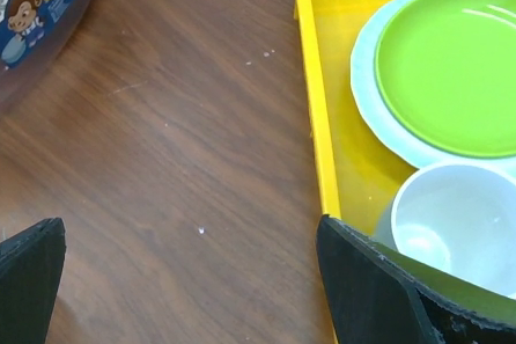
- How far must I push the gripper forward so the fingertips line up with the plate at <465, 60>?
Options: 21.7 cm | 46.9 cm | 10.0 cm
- 21.7 cm
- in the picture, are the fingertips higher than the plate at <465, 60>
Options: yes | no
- no
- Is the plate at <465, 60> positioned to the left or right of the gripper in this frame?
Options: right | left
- right
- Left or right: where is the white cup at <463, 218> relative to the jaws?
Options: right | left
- right
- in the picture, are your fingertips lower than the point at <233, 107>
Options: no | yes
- yes
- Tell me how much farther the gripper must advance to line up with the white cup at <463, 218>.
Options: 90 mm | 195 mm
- 90 mm
